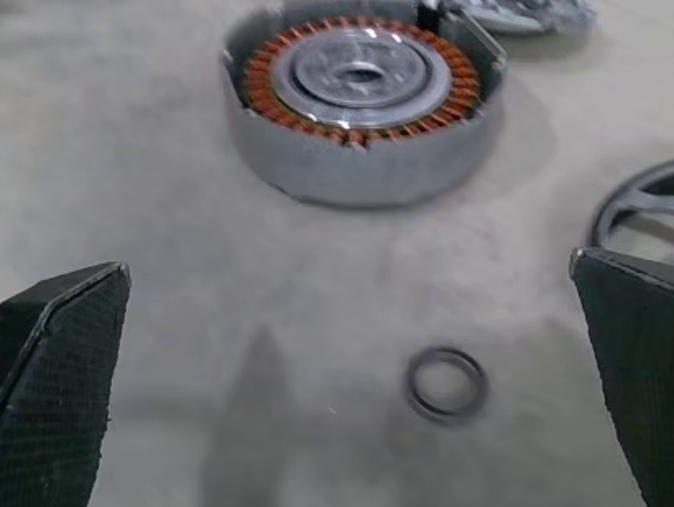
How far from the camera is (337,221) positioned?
0.207 metres

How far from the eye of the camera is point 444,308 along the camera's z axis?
182 millimetres

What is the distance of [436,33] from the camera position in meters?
0.263

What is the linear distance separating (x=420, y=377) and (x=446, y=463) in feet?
0.075

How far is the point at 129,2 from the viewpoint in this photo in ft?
1.013

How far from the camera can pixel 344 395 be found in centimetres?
16.4

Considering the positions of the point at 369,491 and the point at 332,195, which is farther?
the point at 332,195

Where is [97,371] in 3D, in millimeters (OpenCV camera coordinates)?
(-33, 16, 87)

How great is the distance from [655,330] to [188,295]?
5.20 inches

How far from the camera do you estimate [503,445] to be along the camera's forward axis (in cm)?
15.4

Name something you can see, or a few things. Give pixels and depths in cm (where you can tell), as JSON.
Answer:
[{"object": "housing", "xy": [360, 94], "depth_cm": 22.3}, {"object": "washer ring", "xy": [444, 382]}]

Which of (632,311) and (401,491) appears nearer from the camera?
(632,311)

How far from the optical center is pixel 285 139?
0.666 feet

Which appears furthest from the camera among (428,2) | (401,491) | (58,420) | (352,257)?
(428,2)

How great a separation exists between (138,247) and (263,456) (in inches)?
3.16

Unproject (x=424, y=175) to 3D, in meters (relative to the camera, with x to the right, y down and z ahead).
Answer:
(0.028, -0.025, 0.210)

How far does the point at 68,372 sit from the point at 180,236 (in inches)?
5.12

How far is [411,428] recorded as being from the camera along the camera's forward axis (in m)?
0.158
